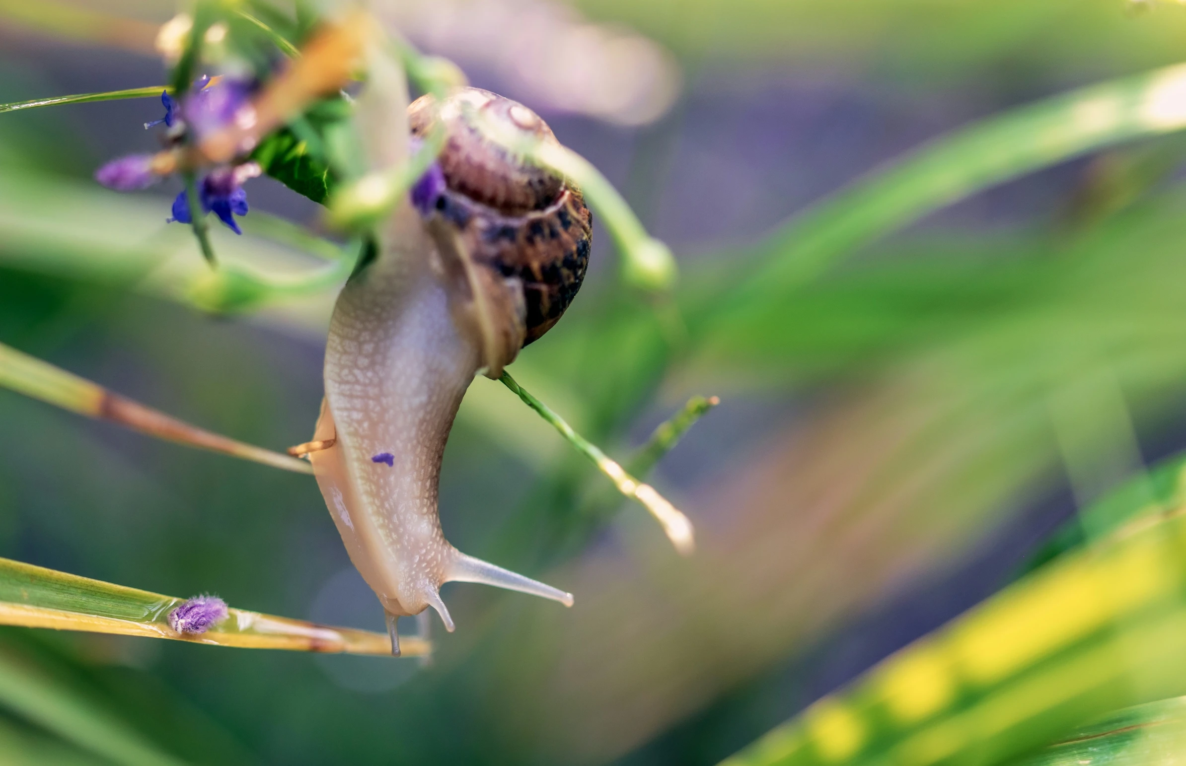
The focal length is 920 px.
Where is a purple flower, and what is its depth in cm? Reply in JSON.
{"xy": [194, 124], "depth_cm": 9.4}
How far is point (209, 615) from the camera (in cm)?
12.8
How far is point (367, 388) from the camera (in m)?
0.130
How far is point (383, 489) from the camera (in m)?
0.137
